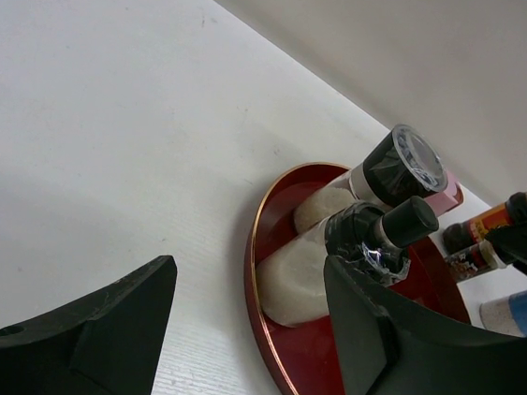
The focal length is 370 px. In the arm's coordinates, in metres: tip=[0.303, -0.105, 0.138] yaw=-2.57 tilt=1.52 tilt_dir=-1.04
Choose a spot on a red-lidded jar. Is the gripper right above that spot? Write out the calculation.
Red-lidded jar: pixel (523, 206)
Where the gripper would land: (141, 343)
Gap right in the picture ≈ 0.398 m
Gap up in the picture ≈ 0.203 m
Picture right, in the arm's axes = (cos(yaw), sin(yaw)) = (cos(-2.57), sin(-2.57)) = (-0.841, -0.541)
Picture up, in the arm's axes = (-sin(yaw), cos(yaw)) = (0.541, -0.841)
Move = gap right * picture right + gap up * picture up = 0.398 * (-0.841, -0.541) + 0.203 * (0.541, -0.841) = (-0.225, -0.386) m
Target = tip + move = (0.303, -0.105) + (-0.225, -0.386) = (0.078, -0.491) m
Distance to move = sqrt((-0.225)^2 + (-0.386)^2) = 0.447 m
Lined up (within 0.02 m)? 0.447 >= 0.02, so no
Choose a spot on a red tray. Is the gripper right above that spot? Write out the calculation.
Red tray: pixel (299, 354)
Where the gripper would land: (141, 343)
Gap right in the picture ≈ 0.126 m
Gap up in the picture ≈ 0.012 m (measured parallel to the ground, though from here the point appears below the landing spot)
Picture right, in the arm's axes = (cos(yaw), sin(yaw)) = (cos(-2.57), sin(-2.57)) = (-0.841, -0.541)
Picture up, in the arm's axes = (-sin(yaw), cos(yaw)) = (0.541, -0.841)
Move = gap right * picture right + gap up * picture up = 0.126 * (-0.841, -0.541) + 0.012 * (0.541, -0.841) = (-0.099, -0.078) m
Target = tip + move = (0.303, -0.105) + (-0.099, -0.078) = (0.204, -0.183) m
Distance to move = sqrt((-0.099)^2 + (-0.078)^2) = 0.126 m
Lined up (within 0.02 m)? 0.126 >= 0.02, so no
